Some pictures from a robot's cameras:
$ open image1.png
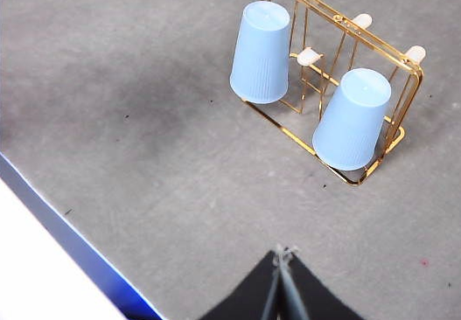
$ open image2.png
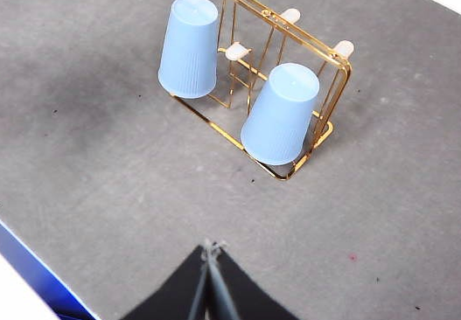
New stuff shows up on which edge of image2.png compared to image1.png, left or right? Right
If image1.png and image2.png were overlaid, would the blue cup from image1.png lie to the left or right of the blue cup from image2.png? Right
